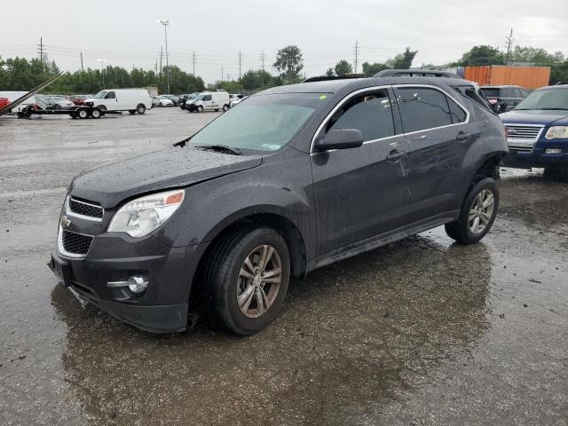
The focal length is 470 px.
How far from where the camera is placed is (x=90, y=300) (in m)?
3.12

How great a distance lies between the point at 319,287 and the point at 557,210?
16.0 ft

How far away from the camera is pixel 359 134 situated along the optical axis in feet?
11.9

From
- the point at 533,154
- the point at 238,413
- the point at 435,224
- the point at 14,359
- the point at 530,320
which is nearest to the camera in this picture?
the point at 238,413

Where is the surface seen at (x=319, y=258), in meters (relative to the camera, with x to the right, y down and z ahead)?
(0.28, 0.37, 3.72)

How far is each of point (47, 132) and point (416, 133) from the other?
65.1 ft

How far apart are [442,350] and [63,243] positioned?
9.01 feet

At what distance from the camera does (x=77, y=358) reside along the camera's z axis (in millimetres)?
3035

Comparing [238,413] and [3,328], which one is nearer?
[238,413]

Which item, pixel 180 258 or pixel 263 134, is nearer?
pixel 180 258

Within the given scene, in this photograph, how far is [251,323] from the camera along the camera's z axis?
3.29m

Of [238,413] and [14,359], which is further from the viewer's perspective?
[14,359]

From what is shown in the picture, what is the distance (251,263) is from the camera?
3.25 m

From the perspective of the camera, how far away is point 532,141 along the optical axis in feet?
29.4

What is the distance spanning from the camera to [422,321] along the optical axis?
358 cm

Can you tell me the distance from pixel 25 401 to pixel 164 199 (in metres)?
1.38

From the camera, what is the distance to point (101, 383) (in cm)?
279

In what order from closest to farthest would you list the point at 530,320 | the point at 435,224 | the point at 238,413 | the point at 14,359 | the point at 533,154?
the point at 238,413 < the point at 14,359 < the point at 530,320 < the point at 435,224 < the point at 533,154

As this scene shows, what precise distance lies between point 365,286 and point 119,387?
2.29 metres

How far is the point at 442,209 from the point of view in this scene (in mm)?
4781

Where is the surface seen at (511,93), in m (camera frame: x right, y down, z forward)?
(9.84, -5.16, 20.14)

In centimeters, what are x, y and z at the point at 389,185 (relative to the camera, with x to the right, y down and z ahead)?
(93, -25, 412)

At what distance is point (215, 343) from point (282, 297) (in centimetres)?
60
